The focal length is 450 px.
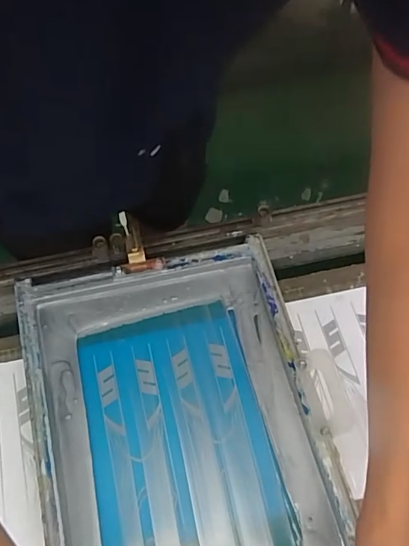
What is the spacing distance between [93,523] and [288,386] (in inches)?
13.19

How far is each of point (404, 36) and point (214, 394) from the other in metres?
0.500

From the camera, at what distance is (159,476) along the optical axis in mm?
580

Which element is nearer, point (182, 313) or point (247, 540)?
point (247, 540)

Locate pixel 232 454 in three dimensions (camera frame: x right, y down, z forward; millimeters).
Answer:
(39, 257, 598)

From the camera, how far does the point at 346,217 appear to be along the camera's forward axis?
2.666ft

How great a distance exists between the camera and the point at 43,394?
614mm

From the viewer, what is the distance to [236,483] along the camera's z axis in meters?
0.577

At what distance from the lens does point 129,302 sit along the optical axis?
716 mm

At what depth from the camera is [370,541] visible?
1.308 feet

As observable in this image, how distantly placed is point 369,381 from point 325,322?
0.986 ft

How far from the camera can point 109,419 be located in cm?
61.8

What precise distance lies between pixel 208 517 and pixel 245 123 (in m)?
1.577

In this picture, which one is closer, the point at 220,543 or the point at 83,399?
the point at 220,543

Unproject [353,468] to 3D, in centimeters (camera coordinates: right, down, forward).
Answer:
(20.8, 27.6, 59.9)

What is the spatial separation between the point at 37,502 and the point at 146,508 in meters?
0.152

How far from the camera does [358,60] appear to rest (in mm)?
1782

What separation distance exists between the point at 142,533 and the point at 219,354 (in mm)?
278

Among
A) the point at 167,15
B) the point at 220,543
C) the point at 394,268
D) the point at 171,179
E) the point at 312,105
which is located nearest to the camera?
the point at 167,15

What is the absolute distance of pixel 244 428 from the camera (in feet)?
2.028

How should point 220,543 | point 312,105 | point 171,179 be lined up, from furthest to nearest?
point 312,105 > point 171,179 > point 220,543

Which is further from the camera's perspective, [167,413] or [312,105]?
[312,105]

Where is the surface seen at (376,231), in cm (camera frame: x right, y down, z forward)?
(13.5, -2.9, 37.3)
